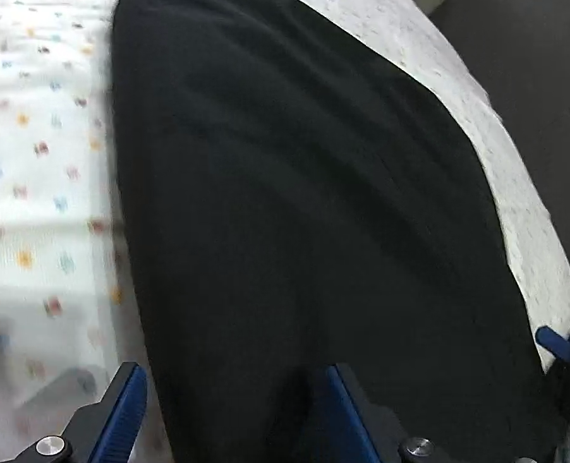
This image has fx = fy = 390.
Point <62, 451> from the large black garment at <292, 208>, distance? Measure in meters. Leave out the unit.
Answer: 0.15
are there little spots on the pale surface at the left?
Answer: yes, there are
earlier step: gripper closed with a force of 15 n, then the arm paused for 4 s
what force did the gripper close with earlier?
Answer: 15 n
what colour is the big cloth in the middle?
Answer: the big cloth is black.
In terms of distance to the camera, which is greater: the large black garment at <292, 208> or point <532, 167>?
Answer: point <532, 167>
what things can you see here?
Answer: a big piece of dark cloth, a pale spotted surface, a speckled light surface and some blue and dark gripper parts.
how far away is point <62, 451> from the camera in this shot
Measure in meters. Leave out the unit.
Answer: 0.06
What is the true 3D distance from point <532, 167> to point <373, 205>? Measure in meters. Leave out the unit.
Answer: 1.46
